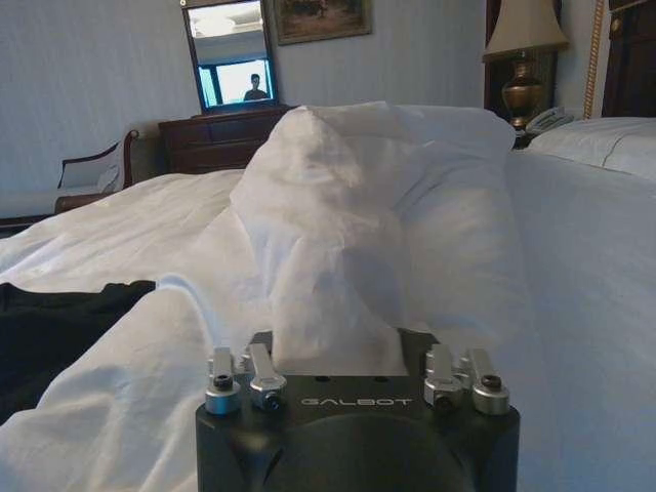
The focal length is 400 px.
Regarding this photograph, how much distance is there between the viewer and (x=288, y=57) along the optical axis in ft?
11.27

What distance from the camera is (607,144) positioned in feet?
4.26

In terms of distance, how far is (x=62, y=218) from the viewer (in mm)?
1143

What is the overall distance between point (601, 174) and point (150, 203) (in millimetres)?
1431

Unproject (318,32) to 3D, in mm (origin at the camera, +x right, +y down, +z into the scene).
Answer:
(-39, -1823, 3357)

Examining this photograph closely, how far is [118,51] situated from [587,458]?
4.17 meters

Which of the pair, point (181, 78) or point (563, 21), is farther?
point (181, 78)

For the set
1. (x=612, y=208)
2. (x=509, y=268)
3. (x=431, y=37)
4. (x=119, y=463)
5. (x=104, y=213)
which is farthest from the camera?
(x=431, y=37)

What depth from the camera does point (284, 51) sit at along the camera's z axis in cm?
341.9

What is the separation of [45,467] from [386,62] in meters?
3.71

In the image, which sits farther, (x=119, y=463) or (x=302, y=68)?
(x=302, y=68)

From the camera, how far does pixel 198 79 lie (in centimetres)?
347.6

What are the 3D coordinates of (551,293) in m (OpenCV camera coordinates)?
(0.322, 0.063, 0.561)

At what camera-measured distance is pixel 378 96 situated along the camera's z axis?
11.235 ft

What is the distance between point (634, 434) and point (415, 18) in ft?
11.97

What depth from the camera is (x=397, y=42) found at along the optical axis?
3361mm

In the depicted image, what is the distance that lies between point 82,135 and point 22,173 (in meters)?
0.76

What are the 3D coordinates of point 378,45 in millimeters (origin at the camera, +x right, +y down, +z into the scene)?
(471, -1720, 3375)

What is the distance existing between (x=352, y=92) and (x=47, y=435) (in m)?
3.64

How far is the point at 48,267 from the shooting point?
809mm

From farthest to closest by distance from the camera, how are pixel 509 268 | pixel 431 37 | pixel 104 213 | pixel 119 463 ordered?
pixel 431 37 → pixel 104 213 → pixel 509 268 → pixel 119 463

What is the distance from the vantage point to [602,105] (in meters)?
1.87

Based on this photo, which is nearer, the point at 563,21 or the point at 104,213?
the point at 104,213
